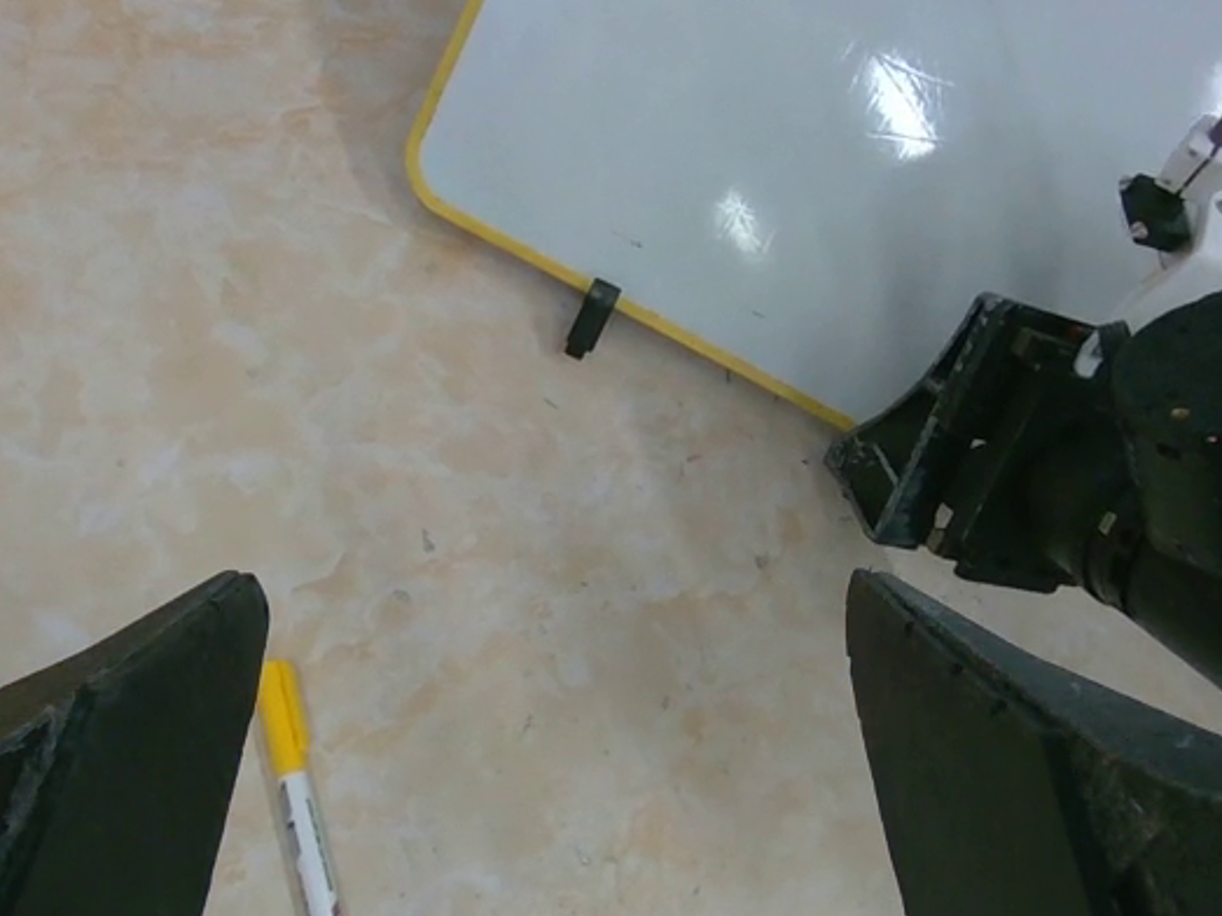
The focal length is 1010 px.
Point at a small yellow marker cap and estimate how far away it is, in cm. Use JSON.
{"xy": [283, 723], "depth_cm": 34.6}
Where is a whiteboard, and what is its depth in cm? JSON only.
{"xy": [793, 115], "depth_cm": 42.2}
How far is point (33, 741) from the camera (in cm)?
8.6
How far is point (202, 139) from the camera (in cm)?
44.9
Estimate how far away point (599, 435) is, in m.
0.455
